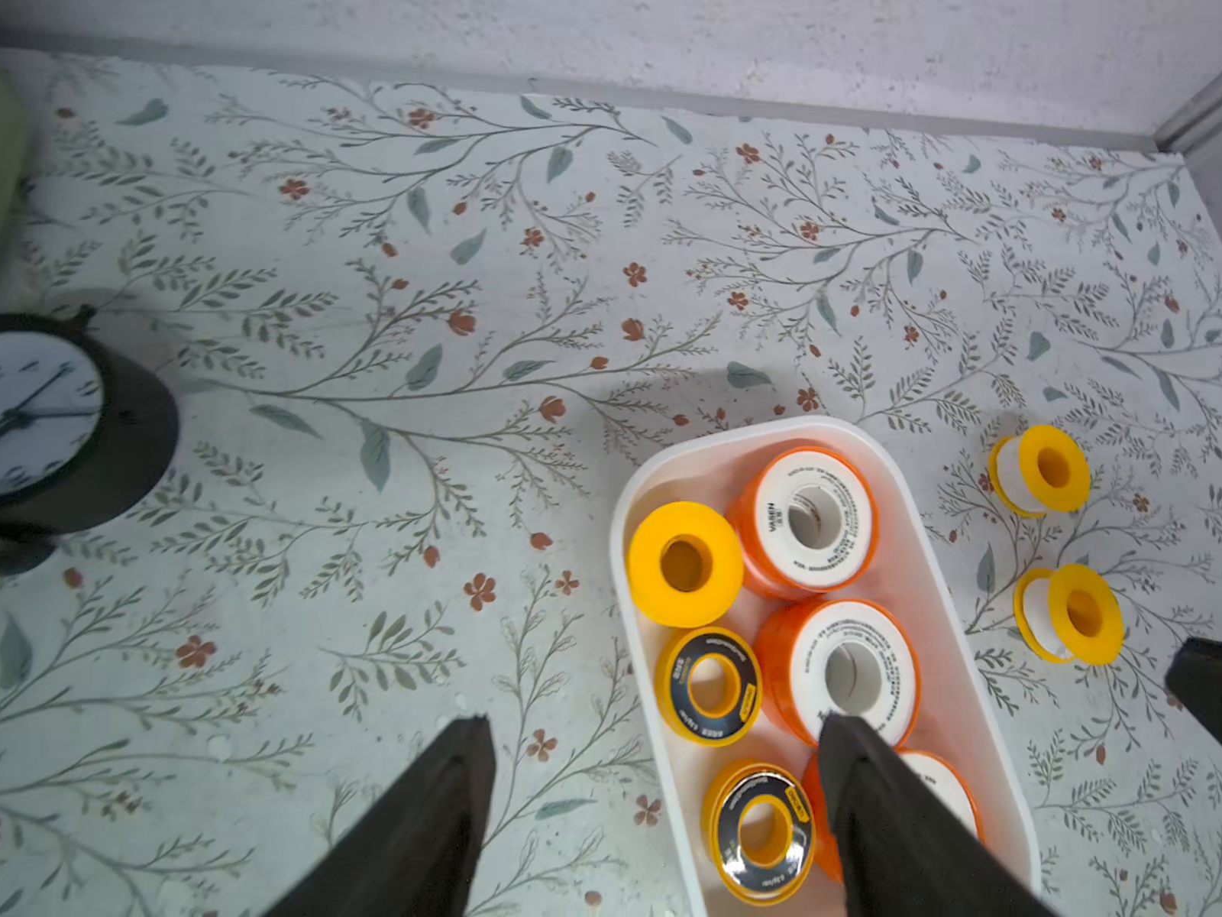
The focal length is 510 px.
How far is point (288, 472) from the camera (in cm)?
27.1
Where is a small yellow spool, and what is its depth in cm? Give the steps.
Position in the image: (1068, 609)
Edge pixels: (1015, 614), (1120, 614)
Apparent span = 1120 − 1015 = 105 px
Real span ≈ 6.5 cm
Distance = focal length × real span ÷ apparent span = 510 × 6.5 ÷ 105 = 31.6 cm
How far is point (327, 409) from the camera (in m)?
0.28
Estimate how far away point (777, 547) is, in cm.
27.0
